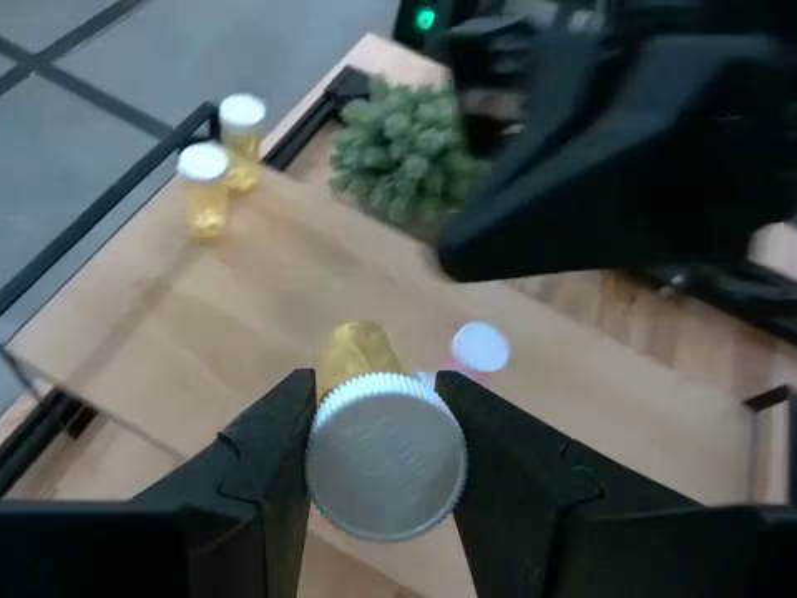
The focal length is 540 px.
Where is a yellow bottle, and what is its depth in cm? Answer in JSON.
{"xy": [241, 110], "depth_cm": 31.7}
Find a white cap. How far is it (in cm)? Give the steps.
Pixel: (386, 450)
Edges: (386, 374), (386, 540)
Apparent size = 540 - 374 = 166 px
Actual size ≈ 2.6 cm
Distance = focal length · actual size / apparent size = 540 · 2.6 / 166 = 8.5 cm
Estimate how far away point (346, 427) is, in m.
0.083
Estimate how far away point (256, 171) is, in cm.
36.2
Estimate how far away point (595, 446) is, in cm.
30.0
